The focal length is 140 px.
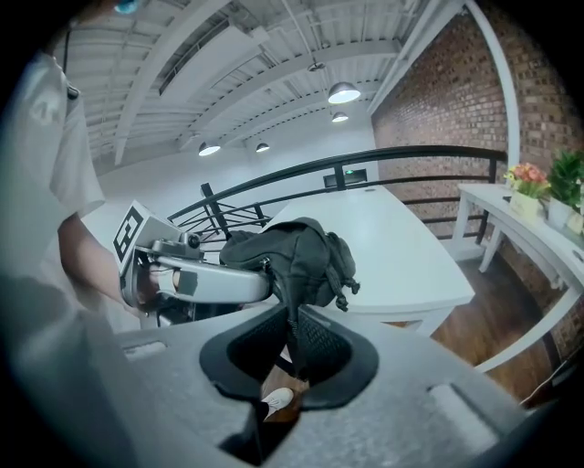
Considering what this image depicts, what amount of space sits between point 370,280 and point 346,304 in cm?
7.3

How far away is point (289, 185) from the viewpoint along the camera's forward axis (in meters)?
6.187

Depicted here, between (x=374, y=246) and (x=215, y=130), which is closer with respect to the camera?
(x=374, y=246)

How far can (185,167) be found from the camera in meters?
3.224

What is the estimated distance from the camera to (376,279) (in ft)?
0.752

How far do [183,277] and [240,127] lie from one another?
222.07 inches

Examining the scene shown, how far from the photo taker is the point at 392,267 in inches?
9.39

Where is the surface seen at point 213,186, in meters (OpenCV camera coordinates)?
(-2.746, -1.669, 4.205)

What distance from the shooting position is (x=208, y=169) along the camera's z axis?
3.990 meters

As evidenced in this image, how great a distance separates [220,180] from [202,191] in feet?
6.753

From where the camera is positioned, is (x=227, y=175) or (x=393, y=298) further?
(x=227, y=175)

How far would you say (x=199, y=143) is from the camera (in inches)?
138.26

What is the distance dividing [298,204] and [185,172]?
14.175 feet

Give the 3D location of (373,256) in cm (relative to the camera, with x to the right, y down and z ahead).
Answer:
(18.2, 4.9, 28.4)

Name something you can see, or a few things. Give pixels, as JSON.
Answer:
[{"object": "black strap", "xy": [292, 302]}]

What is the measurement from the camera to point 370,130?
4.250 m

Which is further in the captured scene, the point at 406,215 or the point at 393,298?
the point at 406,215

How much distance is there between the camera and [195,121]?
2.375 metres
